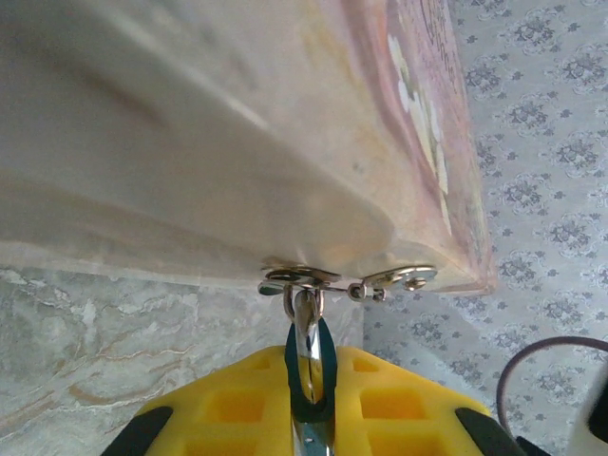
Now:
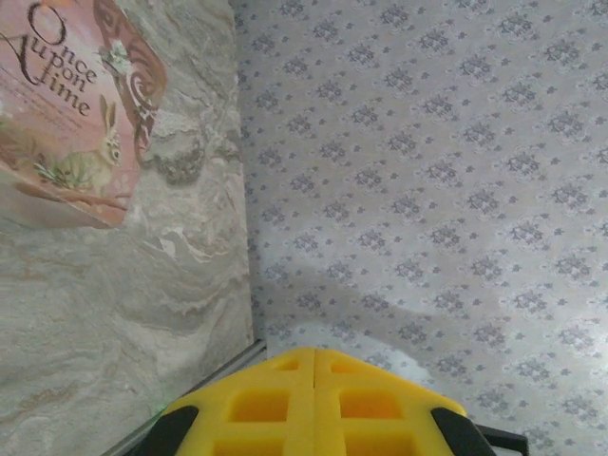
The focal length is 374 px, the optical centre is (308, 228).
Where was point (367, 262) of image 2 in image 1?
[507, 295]
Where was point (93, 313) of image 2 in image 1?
hidden
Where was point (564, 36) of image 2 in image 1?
out of view
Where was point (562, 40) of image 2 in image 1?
out of view
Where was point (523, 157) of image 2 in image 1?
out of view
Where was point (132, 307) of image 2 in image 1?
hidden
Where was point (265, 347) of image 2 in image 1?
hidden
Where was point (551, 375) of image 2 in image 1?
out of view
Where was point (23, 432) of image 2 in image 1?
out of view
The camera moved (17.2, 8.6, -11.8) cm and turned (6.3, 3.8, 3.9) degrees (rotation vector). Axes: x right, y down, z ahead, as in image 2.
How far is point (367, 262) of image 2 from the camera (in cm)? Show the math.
Same point in image 1: (507, 295)
Lens distortion: small
With the camera's turn undone = (507, 295) rotated by (-6.3, -3.8, -3.9) degrees = (486, 323)
Shift in x = 486 - 367 = 119 px
Pixels from centre = 486 - 308 = 178 px
Depth = (focal length * move right - pixels from centre * move ahead) / shift = (374 * 17.2 - 178 * (-11.8)) / 119 = (6432.8 - (-2100.4)) / 119 = 8533.2 / 119 = 71.7 cm
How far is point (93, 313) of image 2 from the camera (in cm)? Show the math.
Same point in image 1: hidden, so can't triangulate
Depth by eye ~ 37.4 cm
